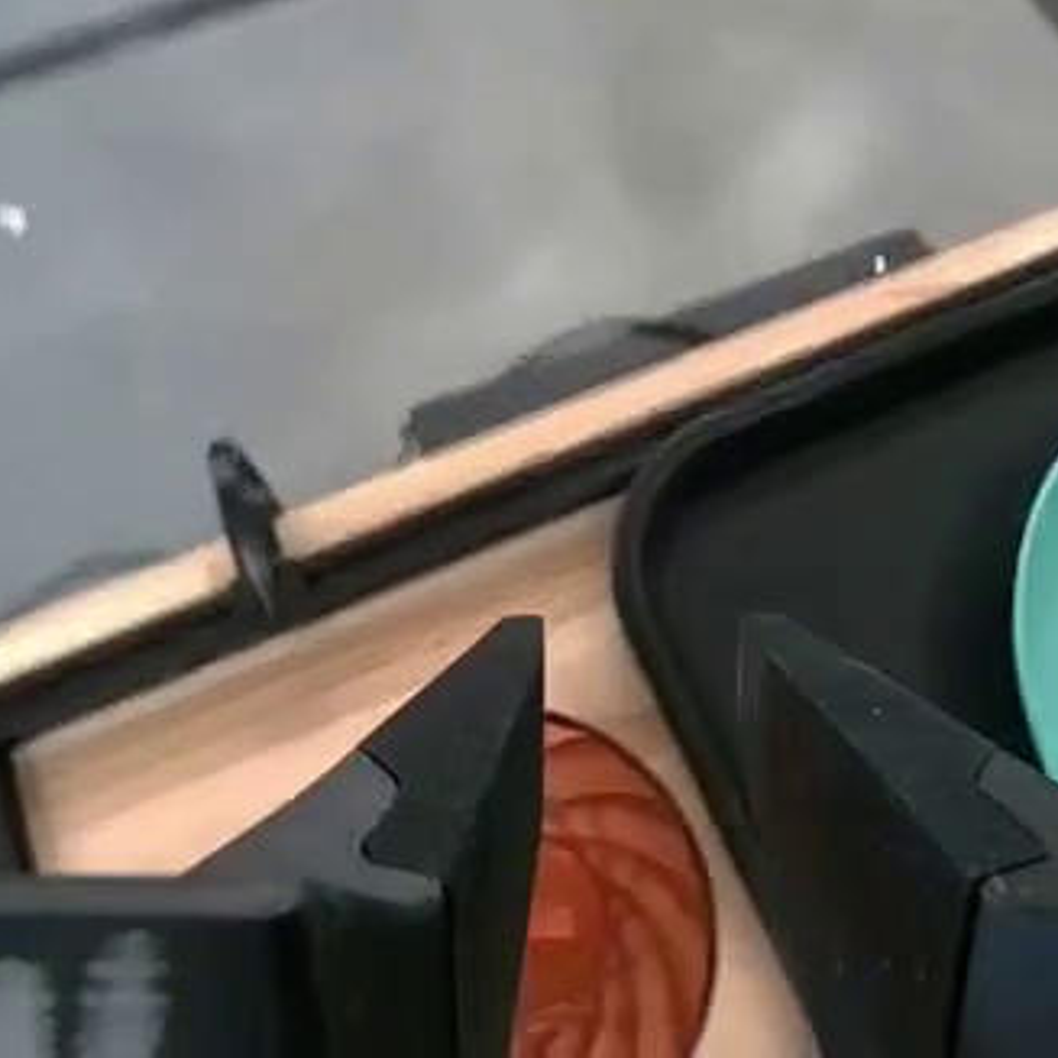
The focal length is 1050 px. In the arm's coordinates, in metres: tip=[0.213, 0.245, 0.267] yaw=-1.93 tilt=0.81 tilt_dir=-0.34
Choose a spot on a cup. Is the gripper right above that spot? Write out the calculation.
Cup: at (603, 884)
Spot straight below the gripper: (614, 897)
Offset right in the picture ≈ -0.004 m
Offset up in the picture ≈ 0.004 m
Picture right, in the arm's axes = (cos(yaw), sin(yaw)) = (cos(-1.93), sin(-1.93)) = (-0.352, -0.936)
Picture up, in the arm's axes = (-sin(yaw), cos(yaw)) = (0.936, -0.352)
Move = offset right × picture right + offset up × picture up = -0.004 × (-0.352, -0.936) + 0.004 × (0.936, -0.352) = (0.005, 0.002) m
Target = tip + move = (0.213, 0.245) + (0.005, 0.002) = (0.218, 0.247) m
Length of the move = √(0.005² + 0.002²) = 0.005 m
Lined up (within 0.02 m)? 0.005 < 0.02, so yes
